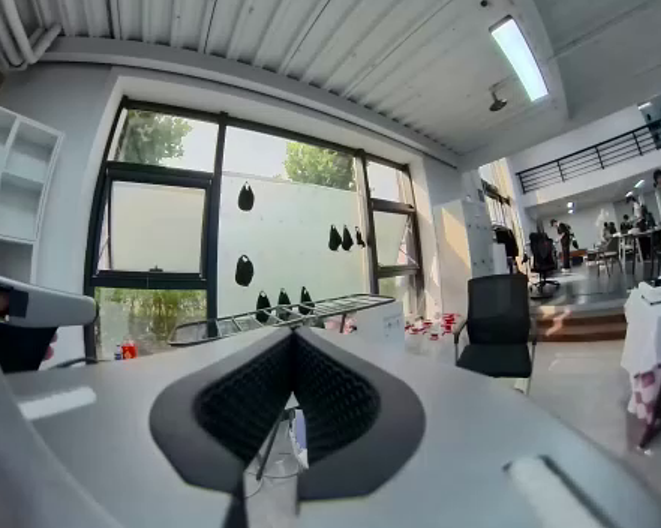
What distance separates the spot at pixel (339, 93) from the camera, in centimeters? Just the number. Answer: 191.5
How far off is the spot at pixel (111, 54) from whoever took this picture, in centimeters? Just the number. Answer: 72.5
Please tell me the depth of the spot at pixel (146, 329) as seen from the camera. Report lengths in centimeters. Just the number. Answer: 139.5
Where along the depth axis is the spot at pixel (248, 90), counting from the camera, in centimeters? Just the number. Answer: 148.3
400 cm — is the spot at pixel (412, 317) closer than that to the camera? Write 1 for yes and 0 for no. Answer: 1
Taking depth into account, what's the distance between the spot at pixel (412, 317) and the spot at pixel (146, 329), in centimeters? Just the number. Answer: 285.9
